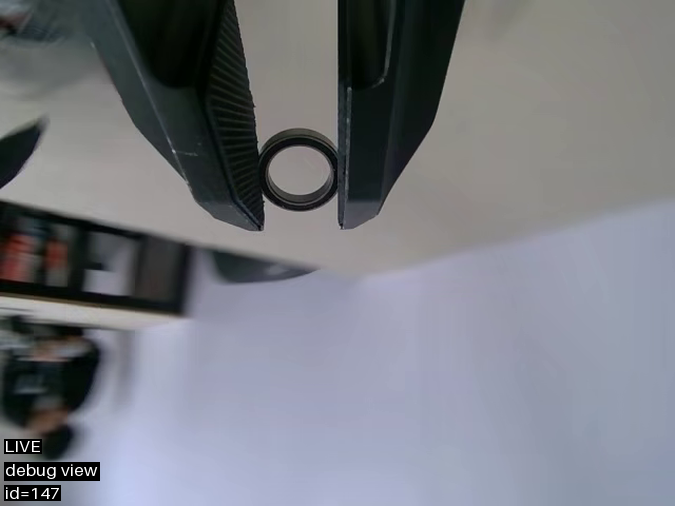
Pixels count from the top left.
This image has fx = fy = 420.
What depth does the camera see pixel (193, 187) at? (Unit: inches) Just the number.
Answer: 2.9
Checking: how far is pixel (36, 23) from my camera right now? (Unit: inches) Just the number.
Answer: 9.3
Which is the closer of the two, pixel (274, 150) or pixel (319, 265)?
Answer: pixel (274, 150)
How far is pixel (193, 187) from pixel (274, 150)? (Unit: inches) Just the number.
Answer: 1.1
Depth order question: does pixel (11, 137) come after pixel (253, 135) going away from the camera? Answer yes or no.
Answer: yes
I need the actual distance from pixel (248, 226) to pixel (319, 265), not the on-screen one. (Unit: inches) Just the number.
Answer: 29.7
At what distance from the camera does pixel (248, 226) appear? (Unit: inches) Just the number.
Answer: 3.7
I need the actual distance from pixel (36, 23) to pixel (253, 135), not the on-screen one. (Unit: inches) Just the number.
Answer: 9.6
